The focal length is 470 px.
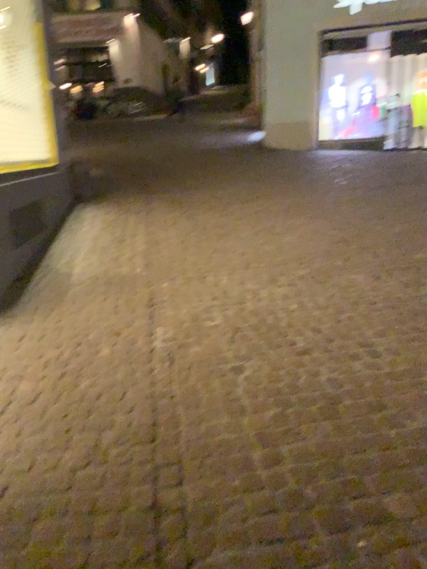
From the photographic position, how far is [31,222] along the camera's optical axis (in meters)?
3.73

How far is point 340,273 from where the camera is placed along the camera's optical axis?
355cm

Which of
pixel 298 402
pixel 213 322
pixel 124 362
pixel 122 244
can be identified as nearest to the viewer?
pixel 298 402

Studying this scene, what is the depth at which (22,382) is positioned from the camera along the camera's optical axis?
2.27 m

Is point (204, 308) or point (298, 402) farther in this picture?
point (204, 308)

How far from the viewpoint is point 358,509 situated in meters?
1.58

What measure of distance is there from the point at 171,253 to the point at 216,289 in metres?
0.84

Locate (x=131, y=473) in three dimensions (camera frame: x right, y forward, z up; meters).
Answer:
(-0.30, 1.74, -0.72)

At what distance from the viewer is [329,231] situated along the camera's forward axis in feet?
14.8

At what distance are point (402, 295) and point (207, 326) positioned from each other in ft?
4.53

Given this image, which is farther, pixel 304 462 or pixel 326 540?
pixel 304 462

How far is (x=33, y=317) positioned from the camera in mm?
2906

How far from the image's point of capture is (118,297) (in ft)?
10.5

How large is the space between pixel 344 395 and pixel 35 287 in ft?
7.40

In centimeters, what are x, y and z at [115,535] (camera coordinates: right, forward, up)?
(-31, 150, -82)

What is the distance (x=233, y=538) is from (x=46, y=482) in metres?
0.69

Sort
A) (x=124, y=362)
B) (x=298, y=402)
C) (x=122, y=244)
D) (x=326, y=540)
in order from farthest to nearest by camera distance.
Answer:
(x=122, y=244), (x=124, y=362), (x=298, y=402), (x=326, y=540)

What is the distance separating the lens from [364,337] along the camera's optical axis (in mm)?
2660

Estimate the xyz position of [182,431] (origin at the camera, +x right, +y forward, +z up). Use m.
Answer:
(-0.13, 1.98, -0.64)

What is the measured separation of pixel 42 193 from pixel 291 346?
265cm

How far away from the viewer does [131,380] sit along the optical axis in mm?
2316

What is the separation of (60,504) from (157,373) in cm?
86

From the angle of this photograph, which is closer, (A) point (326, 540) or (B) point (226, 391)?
(A) point (326, 540)
